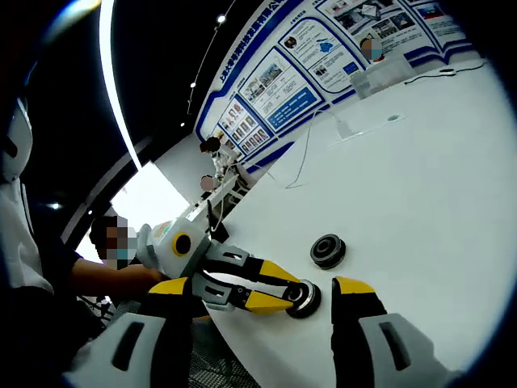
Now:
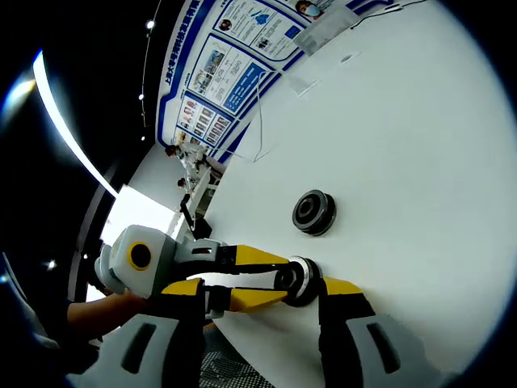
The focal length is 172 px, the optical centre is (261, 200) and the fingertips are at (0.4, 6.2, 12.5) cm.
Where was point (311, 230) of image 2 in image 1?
[322, 264]
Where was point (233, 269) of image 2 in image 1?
[254, 277]
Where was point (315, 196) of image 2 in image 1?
[332, 239]
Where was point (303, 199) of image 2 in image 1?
[322, 239]
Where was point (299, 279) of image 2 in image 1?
[304, 296]
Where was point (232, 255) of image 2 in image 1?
[257, 266]
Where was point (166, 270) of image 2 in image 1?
[196, 261]
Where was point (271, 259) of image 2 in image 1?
[287, 276]
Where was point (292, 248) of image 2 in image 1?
[304, 273]
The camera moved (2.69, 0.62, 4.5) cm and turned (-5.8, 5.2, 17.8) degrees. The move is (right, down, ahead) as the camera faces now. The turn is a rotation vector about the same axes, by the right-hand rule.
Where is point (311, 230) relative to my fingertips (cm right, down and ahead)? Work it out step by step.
Same point in image 1: (322, 264)
Lens distortion: small
Without the rotation = (322, 264) rotated by (5.8, -5.2, -17.8) degrees = (317, 226)
Disparity in x = 317 - 311 = 6 px, too small to triangulate
Estimated depth ≈ 14.7 cm
Right of the camera ≈ 4.4 cm
Down from the camera ≈ 2.7 cm
Offset = (right, down, depth) - fingertips = (4.4, 2.7, 14.7) - (0.4, 6.2, 12.5) = (4.0, -3.5, 2.2) cm
Is that point where the fingertips would close? no
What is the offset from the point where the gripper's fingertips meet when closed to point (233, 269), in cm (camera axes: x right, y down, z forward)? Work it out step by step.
Same point in image 1: (254, 277)
Lens distortion: too large to triangulate
Estimated depth ≈ 14.1 cm
Right of the camera ≈ -2.5 cm
Down from the camera ≈ 6.1 cm
Offset = (right, down, depth) - fingertips = (-2.5, 6.1, 14.1) - (0.4, 6.2, 12.5) = (-2.9, -0.1, 1.6) cm
Is that point where the fingertips would close? no
